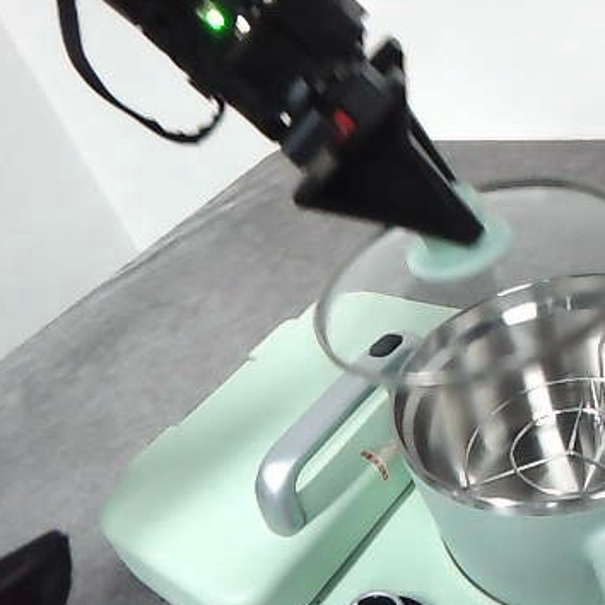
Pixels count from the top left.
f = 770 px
How far away along the pointing direction is the open steamer located at (x=569, y=448) from the gripper fingertips? -> 225 millimetres
